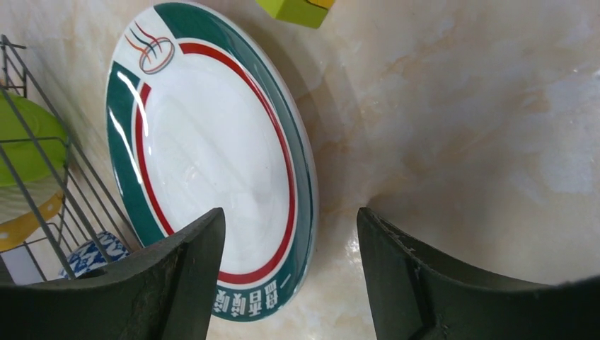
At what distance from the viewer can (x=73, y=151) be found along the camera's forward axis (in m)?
0.356

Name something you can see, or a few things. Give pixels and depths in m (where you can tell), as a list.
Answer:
- green block [297,10]
- dish rack [42,152]: 0.296 m

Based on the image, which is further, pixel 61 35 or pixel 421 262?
pixel 61 35

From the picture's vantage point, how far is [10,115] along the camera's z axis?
0.299 m

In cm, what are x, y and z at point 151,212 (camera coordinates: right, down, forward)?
(-12.3, 3.3, 25.0)

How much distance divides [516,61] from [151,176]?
0.244 m

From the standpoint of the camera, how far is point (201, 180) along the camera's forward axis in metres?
0.223

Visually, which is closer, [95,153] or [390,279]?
[390,279]

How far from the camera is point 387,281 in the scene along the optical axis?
0.101 meters

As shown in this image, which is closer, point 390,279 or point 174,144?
point 390,279

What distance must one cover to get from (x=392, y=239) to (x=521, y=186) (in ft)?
0.176

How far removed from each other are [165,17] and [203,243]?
0.436ft

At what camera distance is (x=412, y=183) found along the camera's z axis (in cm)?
13.3

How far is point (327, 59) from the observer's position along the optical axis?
0.469 feet

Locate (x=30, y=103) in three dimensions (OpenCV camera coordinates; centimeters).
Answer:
(-29.6, -7.5, 33.1)

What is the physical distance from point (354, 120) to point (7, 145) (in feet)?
1.085

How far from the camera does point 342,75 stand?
140 mm

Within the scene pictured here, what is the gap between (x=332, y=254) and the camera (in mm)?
169
